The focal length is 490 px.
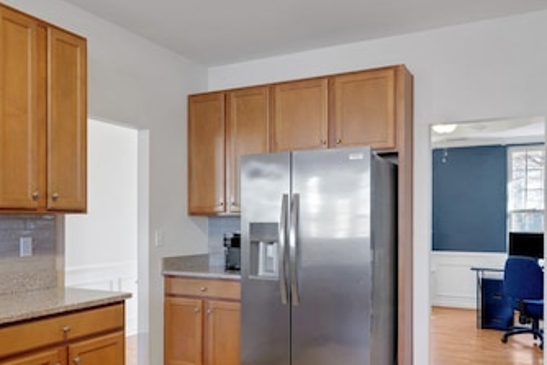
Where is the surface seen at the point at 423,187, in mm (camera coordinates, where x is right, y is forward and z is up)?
(1103, 3594, -44)

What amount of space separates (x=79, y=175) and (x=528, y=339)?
16.0 ft

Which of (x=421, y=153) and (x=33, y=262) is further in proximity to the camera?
(x=421, y=153)

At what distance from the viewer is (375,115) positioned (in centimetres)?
354

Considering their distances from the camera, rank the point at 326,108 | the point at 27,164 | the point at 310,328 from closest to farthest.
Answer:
the point at 27,164 < the point at 310,328 < the point at 326,108

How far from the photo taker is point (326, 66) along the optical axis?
13.7 feet

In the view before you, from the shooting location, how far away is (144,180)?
400 centimetres

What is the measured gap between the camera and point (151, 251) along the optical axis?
397 cm

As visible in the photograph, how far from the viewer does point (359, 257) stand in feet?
9.94

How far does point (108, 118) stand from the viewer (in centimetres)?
368

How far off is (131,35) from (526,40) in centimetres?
287

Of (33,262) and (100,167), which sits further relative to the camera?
(100,167)

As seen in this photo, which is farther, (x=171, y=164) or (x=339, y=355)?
(x=171, y=164)

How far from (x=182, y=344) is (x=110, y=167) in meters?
2.54

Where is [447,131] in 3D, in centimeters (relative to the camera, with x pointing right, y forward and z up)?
(218, 615, 62)

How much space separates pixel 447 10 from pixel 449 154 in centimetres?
435

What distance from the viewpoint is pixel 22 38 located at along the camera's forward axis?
8.79 ft

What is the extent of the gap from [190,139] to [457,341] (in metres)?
3.50

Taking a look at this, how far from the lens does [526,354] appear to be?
4.56m

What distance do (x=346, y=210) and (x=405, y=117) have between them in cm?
92

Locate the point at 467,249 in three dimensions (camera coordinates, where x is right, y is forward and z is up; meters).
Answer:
(2.87, 7.13, -1.00)

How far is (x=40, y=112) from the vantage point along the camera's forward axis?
9.00ft

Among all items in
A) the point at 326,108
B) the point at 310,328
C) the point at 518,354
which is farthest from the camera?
the point at 518,354
